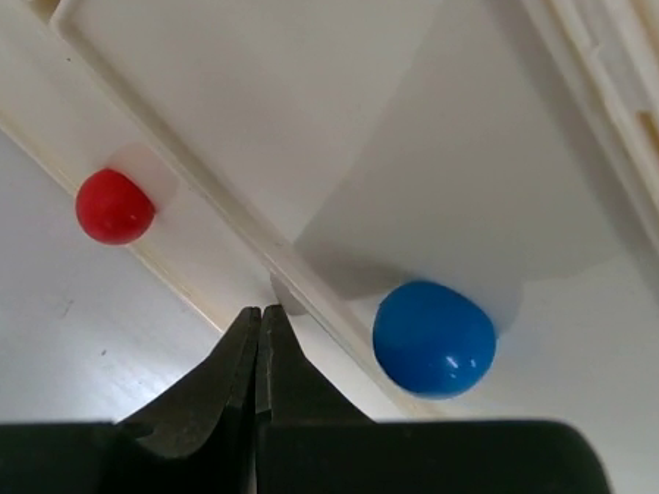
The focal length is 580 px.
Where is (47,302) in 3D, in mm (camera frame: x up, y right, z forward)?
(-17, -83, 165)

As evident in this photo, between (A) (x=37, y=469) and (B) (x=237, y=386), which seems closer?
(A) (x=37, y=469)

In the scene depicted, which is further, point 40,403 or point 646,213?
point 40,403

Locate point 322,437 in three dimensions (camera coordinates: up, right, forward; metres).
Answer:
(-0.011, 0.000, 0.033)

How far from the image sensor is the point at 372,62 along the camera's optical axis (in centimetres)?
6.6

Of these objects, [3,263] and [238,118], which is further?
[3,263]

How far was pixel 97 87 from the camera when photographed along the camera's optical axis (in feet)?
0.34

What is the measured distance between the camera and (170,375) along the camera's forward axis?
0.19m

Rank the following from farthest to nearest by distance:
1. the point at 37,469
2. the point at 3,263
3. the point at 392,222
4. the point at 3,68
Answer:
the point at 3,263 > the point at 3,68 > the point at 392,222 > the point at 37,469

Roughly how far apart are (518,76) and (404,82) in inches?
0.50

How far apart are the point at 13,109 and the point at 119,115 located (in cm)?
4.9

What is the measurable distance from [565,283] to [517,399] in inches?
1.52

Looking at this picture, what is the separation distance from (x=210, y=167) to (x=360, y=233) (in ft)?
0.10

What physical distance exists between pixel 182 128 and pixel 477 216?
0.168ft

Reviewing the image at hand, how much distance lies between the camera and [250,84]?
79 mm

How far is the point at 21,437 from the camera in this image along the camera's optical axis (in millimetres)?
32

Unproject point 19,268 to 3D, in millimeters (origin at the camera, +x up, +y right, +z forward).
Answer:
(-6, -89, 160)

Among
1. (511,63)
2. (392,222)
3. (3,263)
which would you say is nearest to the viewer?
(511,63)

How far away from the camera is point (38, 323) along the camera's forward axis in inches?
6.44

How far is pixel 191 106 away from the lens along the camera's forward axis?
0.298 ft

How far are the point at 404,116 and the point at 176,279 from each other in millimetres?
125

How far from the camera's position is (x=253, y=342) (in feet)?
0.38

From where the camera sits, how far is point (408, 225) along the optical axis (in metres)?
0.09
